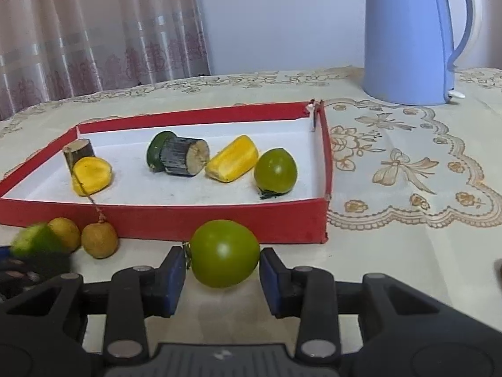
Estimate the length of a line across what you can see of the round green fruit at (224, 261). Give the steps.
Physical size ≈ 3.0 cm
Edges: (224, 220), (224, 288)
Size in the image = 288 - 220 = 68 px
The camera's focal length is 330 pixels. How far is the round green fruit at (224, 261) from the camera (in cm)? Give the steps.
Distance = focal length · physical size / size in the image = 330 · 3.0 / 68 = 14.6 cm
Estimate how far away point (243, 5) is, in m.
1.247
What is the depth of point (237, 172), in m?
0.296
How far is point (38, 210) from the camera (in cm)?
25.0
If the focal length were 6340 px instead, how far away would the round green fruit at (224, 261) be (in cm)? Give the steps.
Distance = focal length · physical size / size in the image = 6340 · 3.0 / 68 = 279.7 cm
